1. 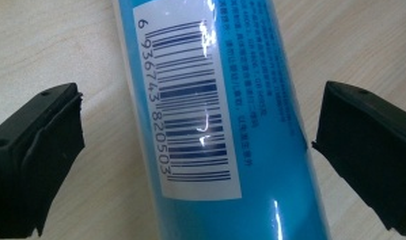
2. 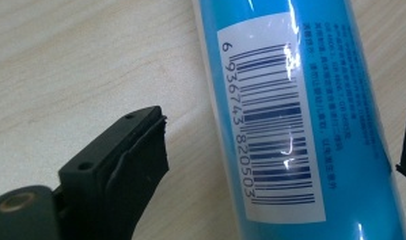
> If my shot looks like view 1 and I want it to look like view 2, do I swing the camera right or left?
left
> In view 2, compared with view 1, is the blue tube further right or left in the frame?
right
